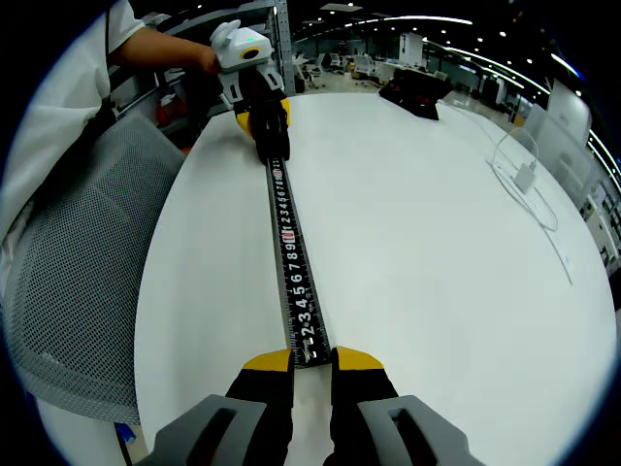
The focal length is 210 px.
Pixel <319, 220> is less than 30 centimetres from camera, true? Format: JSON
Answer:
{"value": true}
